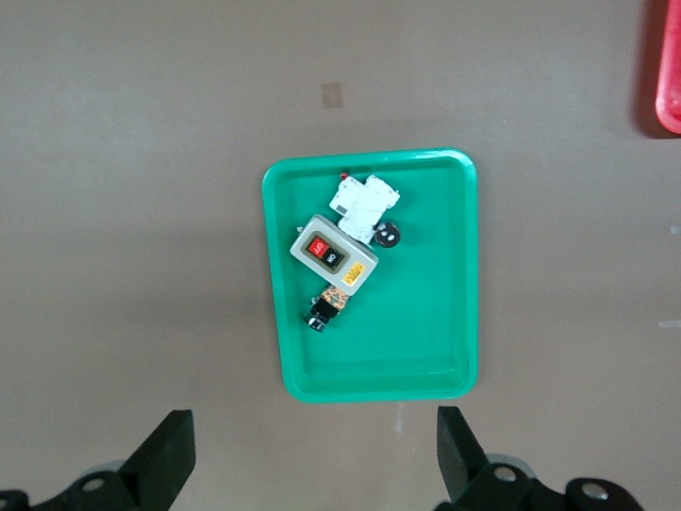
What's the actual width across the green tray, in centimetres? Answer: 26.4 cm
Find the distance between the green tray and the camera. In centimetres, please. Answer: 57.5 cm
